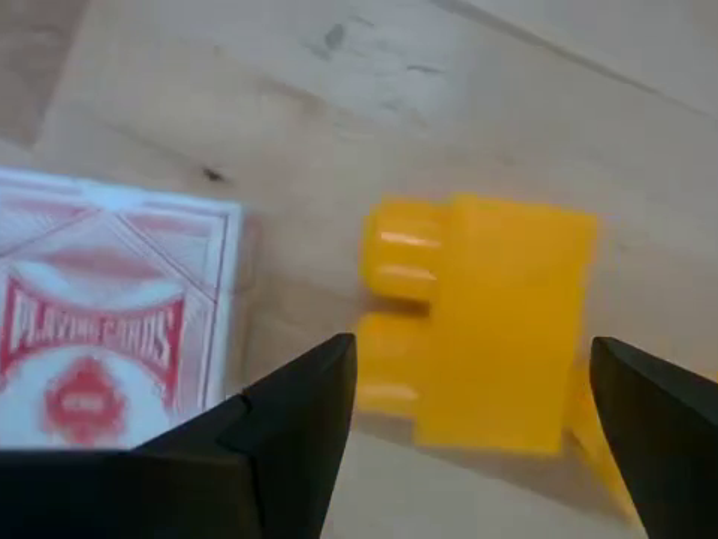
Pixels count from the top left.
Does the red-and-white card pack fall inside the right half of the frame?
no
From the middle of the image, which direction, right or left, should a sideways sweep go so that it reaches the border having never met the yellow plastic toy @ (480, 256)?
left
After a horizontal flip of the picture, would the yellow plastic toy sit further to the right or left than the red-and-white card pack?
left
